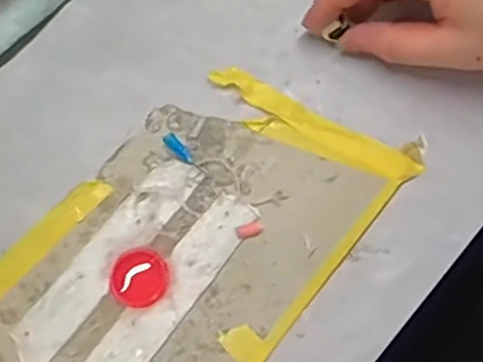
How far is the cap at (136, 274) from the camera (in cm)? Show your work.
Opposite edges: (109, 278), (171, 278)
Physical size ≈ 3.0 cm
Apparent size = 171 − 109 = 62 px
Focal length ≈ 600 px
Distance = focal length × physical size / apparent size = 600 × 3.0 / 62 = 29.0 cm
